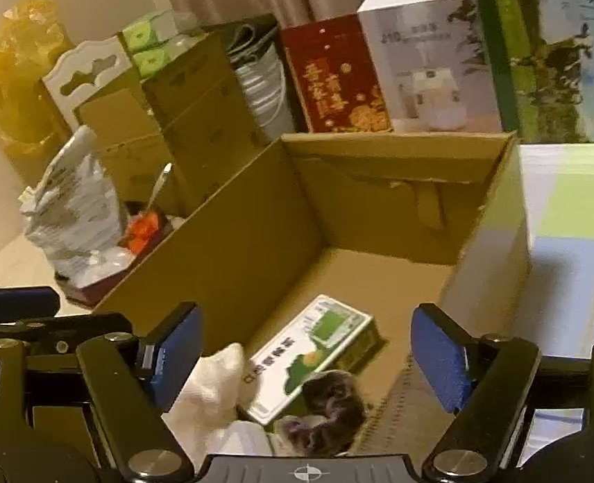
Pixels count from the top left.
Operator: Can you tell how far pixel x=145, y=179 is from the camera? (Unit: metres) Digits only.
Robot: 1.26
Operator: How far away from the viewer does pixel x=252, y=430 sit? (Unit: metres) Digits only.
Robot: 0.31
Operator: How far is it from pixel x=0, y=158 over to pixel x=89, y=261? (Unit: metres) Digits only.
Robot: 0.70
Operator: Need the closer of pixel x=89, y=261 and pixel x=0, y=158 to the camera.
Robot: pixel x=89, y=261
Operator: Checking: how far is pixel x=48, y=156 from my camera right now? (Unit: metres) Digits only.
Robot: 1.46
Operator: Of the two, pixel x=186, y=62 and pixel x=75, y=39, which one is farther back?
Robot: pixel x=75, y=39
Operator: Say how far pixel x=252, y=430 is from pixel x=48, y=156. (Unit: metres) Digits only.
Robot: 1.42
